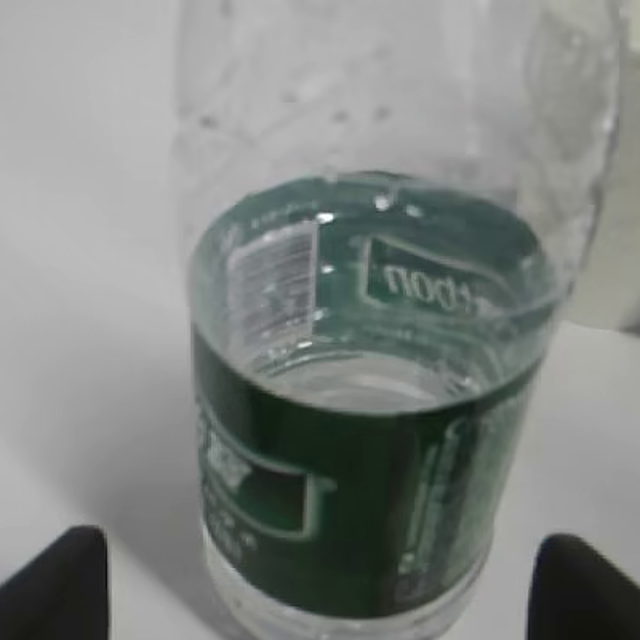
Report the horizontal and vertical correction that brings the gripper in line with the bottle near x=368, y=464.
6 mm to the right / 20 mm up
